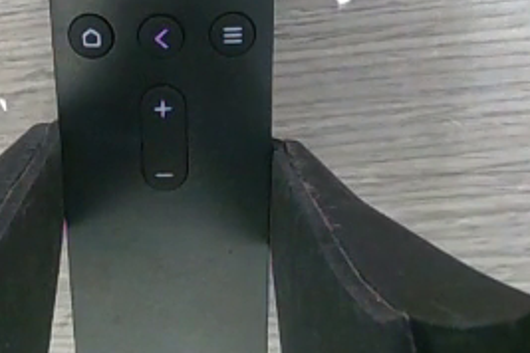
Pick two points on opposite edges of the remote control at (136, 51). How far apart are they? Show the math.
True size ≈ 3.7 cm
Endpoints: (54, 51), (270, 51)
Size in pixels = 270 − 54 = 216 px
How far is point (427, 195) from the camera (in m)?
0.170
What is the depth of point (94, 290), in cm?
14.7
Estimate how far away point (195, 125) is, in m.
0.135
